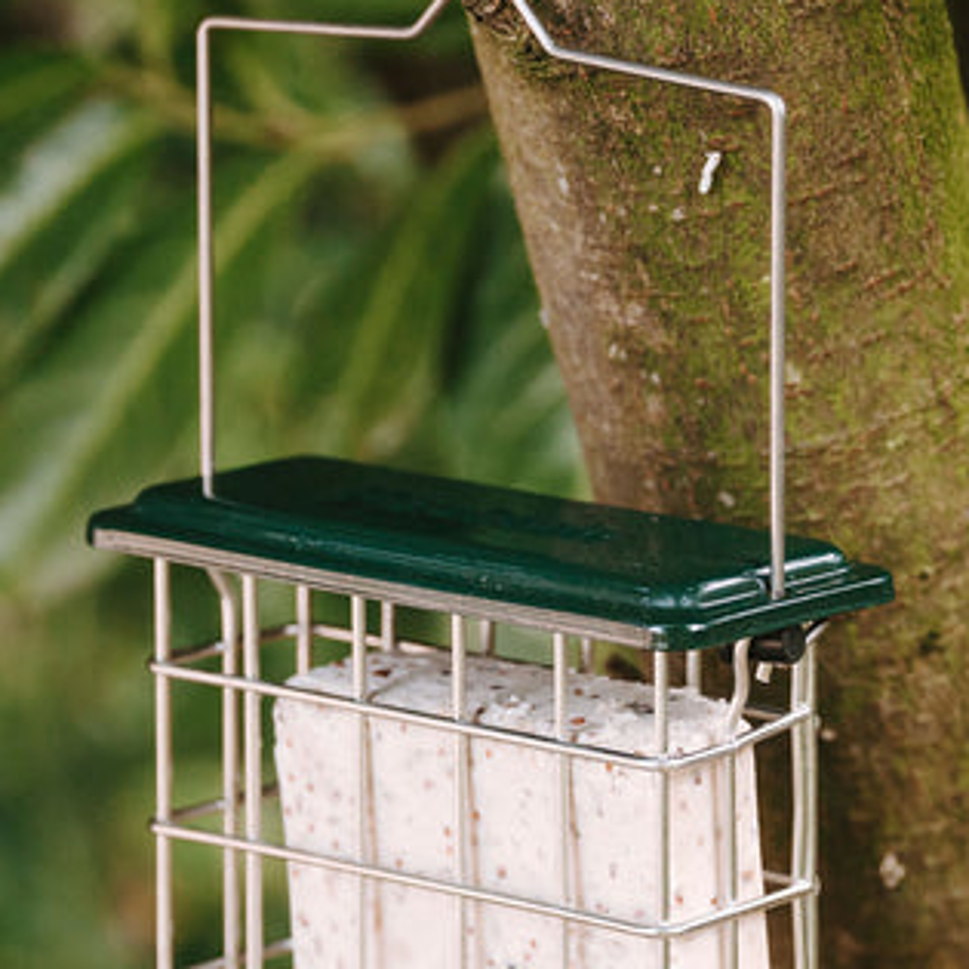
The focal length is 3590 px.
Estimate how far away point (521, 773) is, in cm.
71.9
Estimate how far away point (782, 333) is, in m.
0.698
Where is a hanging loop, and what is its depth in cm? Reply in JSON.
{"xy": [558, 56], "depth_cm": 68.6}
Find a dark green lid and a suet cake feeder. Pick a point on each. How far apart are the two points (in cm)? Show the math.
Dark green lid: at (496, 552), depth ≈ 68.5 cm
Suet cake feeder: at (487, 822), depth ≈ 72.8 cm
Offset across the image ≈ 5.5 cm
Depth offset = 72.8 − 68.5 = 4.3 cm
Distance = √(offset across the image² + depth offset²) = √(5.5² + 4.3²) = 7.0 cm
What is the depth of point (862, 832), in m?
0.773
